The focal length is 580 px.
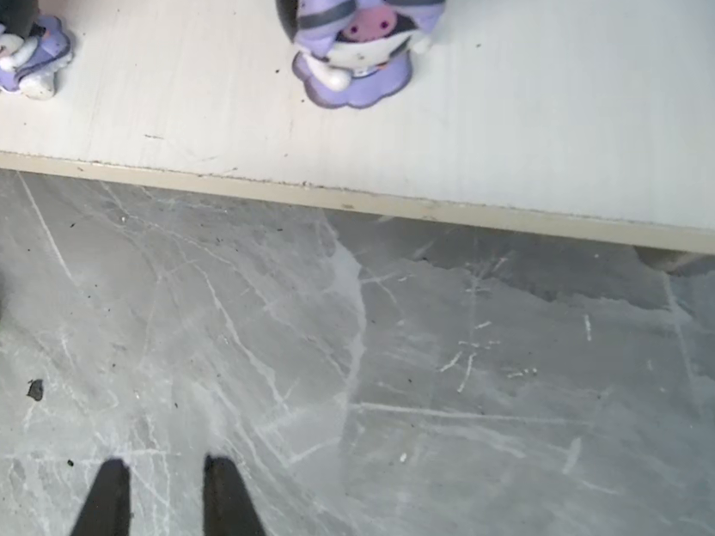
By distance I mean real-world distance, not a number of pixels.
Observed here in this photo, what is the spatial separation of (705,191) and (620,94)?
0.028 meters

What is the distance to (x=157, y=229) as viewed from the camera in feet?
0.738

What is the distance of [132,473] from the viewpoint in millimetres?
208

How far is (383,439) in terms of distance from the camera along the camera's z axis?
0.712 feet

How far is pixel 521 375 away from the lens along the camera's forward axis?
0.734 ft

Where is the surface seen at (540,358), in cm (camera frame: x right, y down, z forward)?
(5.4, 2.5, 22.5)

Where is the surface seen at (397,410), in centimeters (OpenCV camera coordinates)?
(0.9, 4.3, 21.9)

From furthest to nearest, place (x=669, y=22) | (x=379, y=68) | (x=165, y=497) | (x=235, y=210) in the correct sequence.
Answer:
(x=235, y=210), (x=165, y=497), (x=669, y=22), (x=379, y=68)

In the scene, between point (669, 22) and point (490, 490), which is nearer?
point (669, 22)

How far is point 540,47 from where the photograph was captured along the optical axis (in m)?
0.174

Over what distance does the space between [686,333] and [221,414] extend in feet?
0.490

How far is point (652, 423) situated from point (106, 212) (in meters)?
0.194

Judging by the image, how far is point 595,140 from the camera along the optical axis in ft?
0.558

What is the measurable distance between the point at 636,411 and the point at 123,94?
0.183 metres

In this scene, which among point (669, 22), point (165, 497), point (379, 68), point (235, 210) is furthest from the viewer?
point (235, 210)

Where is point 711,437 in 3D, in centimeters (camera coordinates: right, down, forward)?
(9.6, 4.3, 22.4)

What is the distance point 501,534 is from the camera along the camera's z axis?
0.214 meters

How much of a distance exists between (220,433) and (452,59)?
0.139m

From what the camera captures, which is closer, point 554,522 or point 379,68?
point 379,68

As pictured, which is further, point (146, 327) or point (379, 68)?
point (146, 327)

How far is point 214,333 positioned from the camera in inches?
8.62

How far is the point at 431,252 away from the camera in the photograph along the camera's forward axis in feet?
0.754

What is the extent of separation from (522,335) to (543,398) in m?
0.019
